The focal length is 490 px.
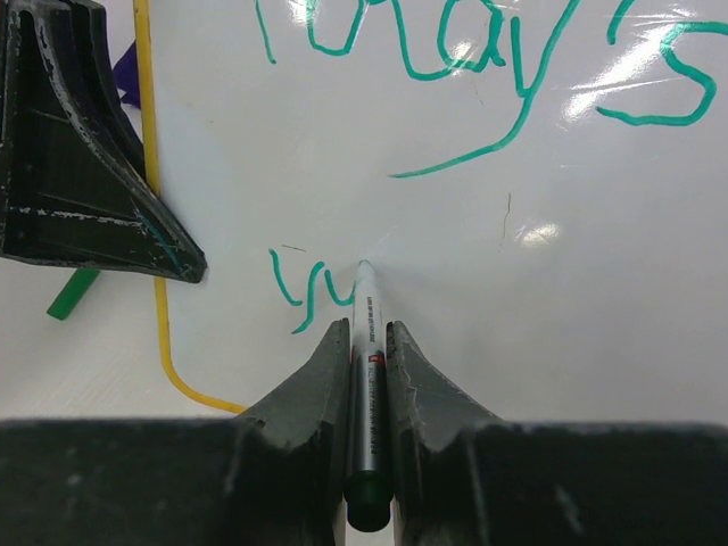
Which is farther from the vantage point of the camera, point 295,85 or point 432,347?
point 432,347

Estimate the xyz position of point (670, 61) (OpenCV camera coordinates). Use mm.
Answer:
(104, -71, 163)

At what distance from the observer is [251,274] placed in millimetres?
239

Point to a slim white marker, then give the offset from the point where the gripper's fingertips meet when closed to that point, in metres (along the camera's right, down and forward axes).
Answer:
(364, 298), offset (-0.002, -0.008, 0.032)

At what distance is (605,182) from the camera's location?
7.25 inches

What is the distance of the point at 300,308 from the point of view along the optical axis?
241 mm

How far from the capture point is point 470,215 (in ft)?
0.66

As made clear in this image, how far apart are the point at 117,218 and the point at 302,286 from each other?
85 mm

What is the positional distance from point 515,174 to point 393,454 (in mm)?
132

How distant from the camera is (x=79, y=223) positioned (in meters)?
0.21

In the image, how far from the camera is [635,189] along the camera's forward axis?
0.599 ft

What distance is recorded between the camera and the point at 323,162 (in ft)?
0.68

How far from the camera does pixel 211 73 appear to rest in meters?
0.20

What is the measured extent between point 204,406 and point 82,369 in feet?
0.27

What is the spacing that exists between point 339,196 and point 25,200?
0.413 ft

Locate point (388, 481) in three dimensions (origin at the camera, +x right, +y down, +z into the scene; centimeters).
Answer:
(0.5, 4.0, 9.3)

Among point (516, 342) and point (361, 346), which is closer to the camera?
point (361, 346)
